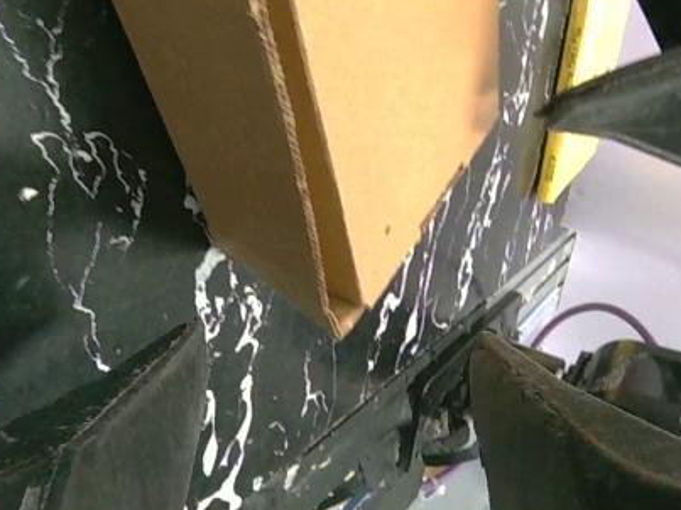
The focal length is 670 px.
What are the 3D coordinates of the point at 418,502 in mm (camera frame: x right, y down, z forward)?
(57, 181, 483)

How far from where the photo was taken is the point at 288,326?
24.6cm

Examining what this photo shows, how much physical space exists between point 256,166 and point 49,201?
45 mm

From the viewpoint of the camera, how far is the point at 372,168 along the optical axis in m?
0.15

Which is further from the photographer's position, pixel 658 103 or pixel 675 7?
pixel 675 7

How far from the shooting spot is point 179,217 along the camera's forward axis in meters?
0.18

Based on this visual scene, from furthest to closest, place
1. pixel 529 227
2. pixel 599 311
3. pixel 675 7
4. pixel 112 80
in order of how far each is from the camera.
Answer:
1. pixel 599 311
2. pixel 529 227
3. pixel 675 7
4. pixel 112 80

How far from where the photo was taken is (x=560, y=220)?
2.117 ft

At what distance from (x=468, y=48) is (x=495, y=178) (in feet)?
0.81

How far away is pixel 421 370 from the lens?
15.91 inches

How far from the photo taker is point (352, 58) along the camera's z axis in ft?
0.43

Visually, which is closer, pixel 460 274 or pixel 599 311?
pixel 460 274

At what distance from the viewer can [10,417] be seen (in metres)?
0.15

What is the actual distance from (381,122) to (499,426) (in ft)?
0.24

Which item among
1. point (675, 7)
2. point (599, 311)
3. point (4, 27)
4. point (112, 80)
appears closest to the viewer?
point (4, 27)

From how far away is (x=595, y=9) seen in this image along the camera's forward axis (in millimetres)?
466

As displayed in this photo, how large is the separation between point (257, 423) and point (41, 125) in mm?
146

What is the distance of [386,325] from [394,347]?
2.4cm

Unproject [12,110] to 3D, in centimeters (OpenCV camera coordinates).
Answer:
(-6.4, -2.8, 12.9)

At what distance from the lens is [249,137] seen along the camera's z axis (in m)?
0.14

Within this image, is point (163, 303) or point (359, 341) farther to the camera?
point (359, 341)

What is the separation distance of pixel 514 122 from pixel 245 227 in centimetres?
29.9

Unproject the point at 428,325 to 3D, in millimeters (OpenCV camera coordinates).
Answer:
(51, 41, 387)
